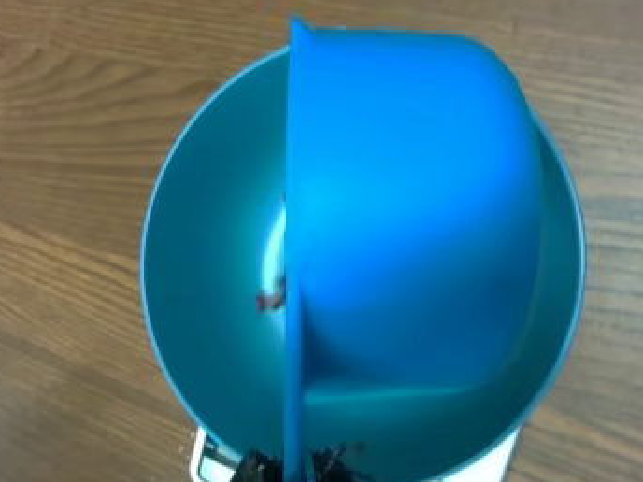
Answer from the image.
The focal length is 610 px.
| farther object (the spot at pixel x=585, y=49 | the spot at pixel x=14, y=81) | spot at pixel x=14, y=81 |
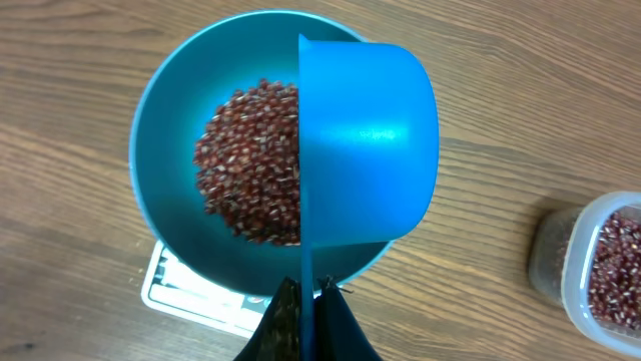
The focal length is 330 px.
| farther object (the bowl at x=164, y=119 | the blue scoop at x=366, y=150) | bowl |
